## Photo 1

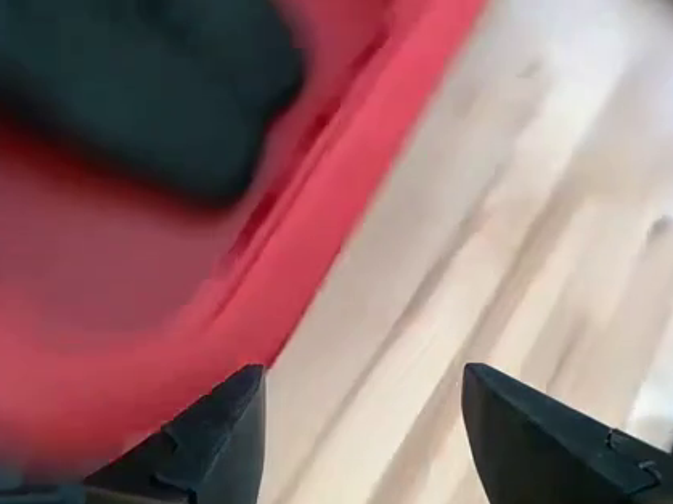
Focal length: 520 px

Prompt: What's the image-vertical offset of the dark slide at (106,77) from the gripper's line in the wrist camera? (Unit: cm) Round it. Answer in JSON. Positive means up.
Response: {"up_cm": 7}

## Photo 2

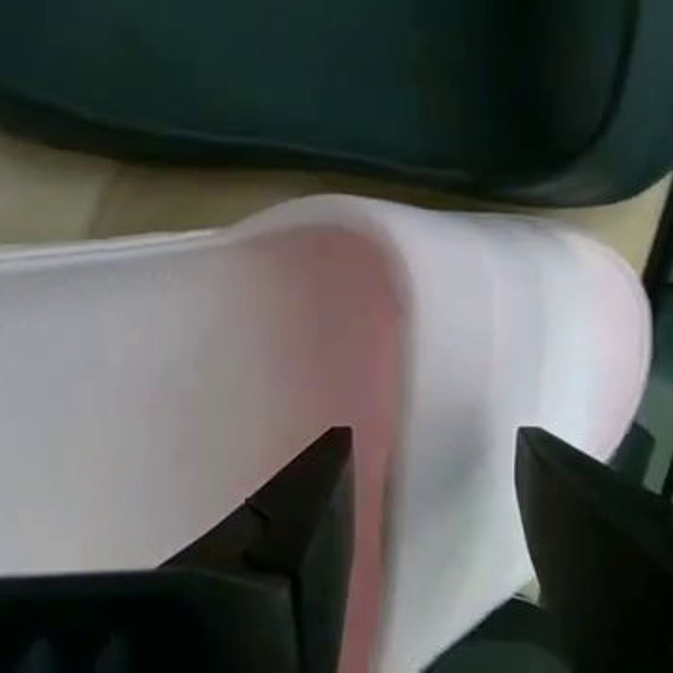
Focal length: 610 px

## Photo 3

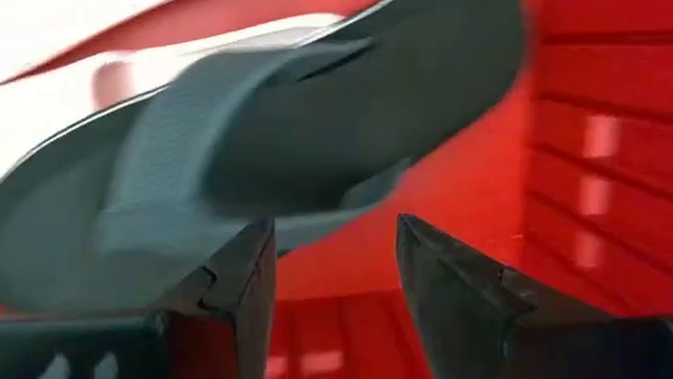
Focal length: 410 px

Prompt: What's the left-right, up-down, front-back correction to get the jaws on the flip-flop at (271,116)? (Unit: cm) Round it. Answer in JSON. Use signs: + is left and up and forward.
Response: {"left_cm": 3, "up_cm": 0, "forward_cm": 10}

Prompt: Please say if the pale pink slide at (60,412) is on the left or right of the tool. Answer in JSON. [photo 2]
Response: {"result": "left"}

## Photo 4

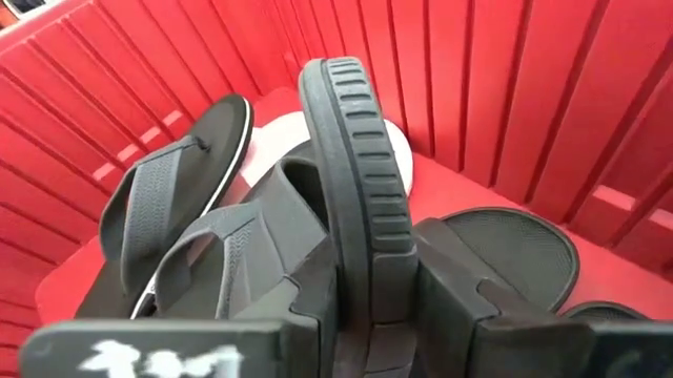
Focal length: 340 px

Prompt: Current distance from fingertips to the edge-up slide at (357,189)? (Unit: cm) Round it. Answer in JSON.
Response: {"result_cm": 4}

